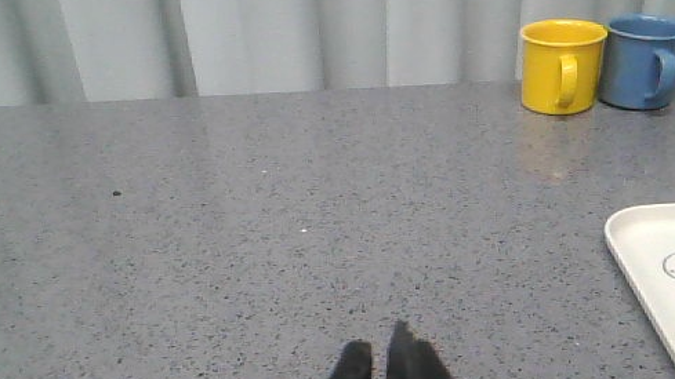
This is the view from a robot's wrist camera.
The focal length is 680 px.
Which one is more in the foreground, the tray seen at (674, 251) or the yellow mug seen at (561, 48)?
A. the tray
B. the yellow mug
A. the tray
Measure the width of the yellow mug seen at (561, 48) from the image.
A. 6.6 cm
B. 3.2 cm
A. 6.6 cm
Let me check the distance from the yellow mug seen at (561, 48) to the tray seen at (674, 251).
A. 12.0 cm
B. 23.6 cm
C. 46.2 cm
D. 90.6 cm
B. 23.6 cm
